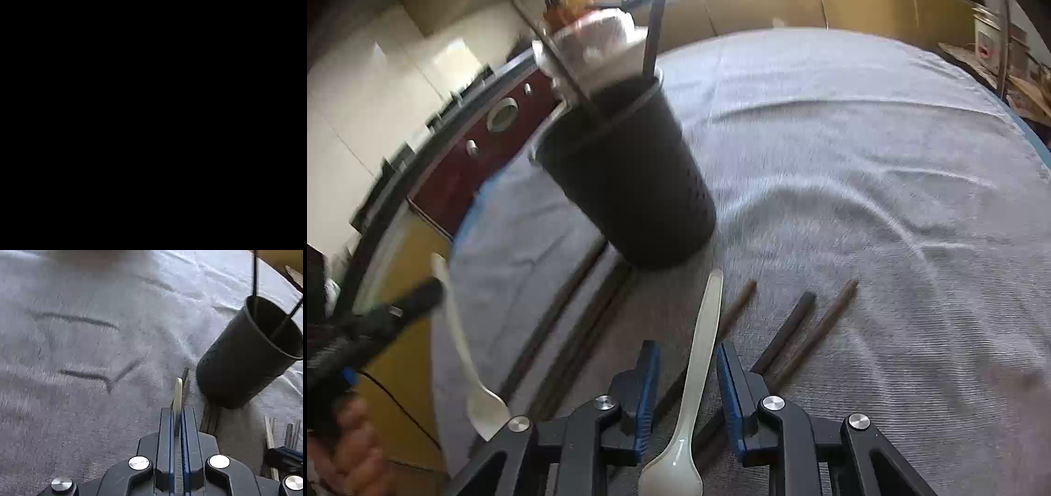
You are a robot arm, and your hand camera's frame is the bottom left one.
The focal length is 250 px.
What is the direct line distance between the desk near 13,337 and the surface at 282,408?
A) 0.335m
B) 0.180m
A)
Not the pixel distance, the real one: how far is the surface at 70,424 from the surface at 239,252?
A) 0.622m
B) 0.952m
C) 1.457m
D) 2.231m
A)
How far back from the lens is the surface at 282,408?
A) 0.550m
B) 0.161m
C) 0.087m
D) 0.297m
D)
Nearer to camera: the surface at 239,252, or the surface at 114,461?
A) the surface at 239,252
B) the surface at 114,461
B)
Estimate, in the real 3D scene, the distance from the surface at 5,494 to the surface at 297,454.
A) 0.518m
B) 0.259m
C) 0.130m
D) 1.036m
B)
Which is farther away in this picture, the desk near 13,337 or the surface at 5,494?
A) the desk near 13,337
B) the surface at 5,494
A)
